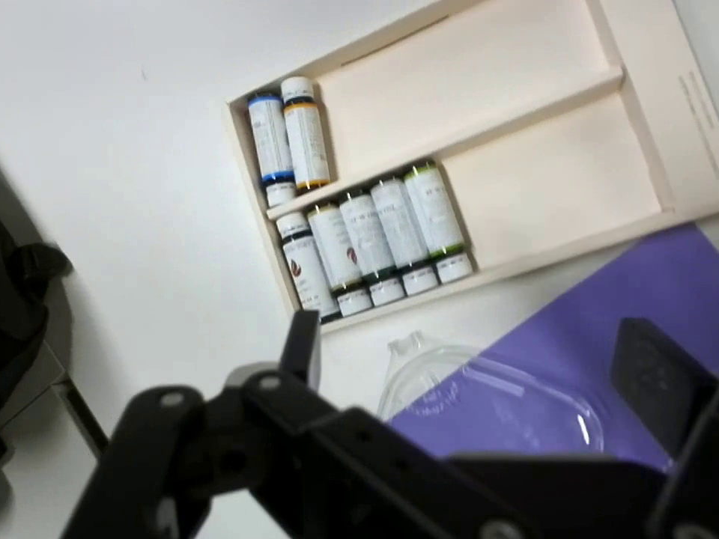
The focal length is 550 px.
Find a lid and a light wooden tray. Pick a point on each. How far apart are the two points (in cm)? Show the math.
Lid: pixel (296, 87), depth ~ 38.4 cm
Light wooden tray: pixel (539, 90), depth ~ 35.8 cm
Difference across the image ~ 16.2 cm
Depth difference = 38.4 - 35.8 = 2.6 cm
Straight-line distance = sqrt(difference across the image**2 + depth difference**2) = sqrt(16.2**2 + 2.6**2) = 16.4 cm
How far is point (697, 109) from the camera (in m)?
0.314
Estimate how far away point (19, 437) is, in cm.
47.5
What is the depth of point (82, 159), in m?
0.452
